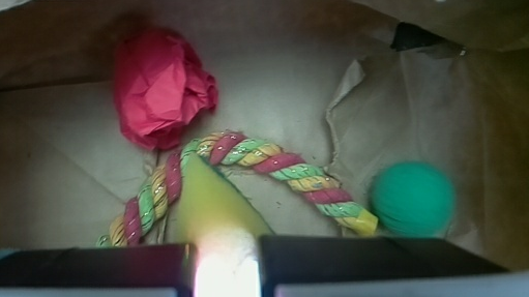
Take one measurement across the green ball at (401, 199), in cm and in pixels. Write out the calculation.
Real size ≈ 4.2 cm
Endpoints: (369, 199), (454, 199)
Apparent size = 454 − 369 = 85 px
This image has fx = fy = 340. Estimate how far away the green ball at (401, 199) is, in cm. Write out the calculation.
Distance from the camera = focal length × real size / apparent size = 340 × 4.2 / 85 = 16.8 cm
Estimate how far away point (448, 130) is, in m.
0.185
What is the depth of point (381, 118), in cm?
19.7
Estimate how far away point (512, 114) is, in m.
0.142
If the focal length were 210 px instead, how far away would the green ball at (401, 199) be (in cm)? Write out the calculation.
Distance from the camera = focal length × real size / apparent size = 210 × 4.2 / 85 = 10.4 cm
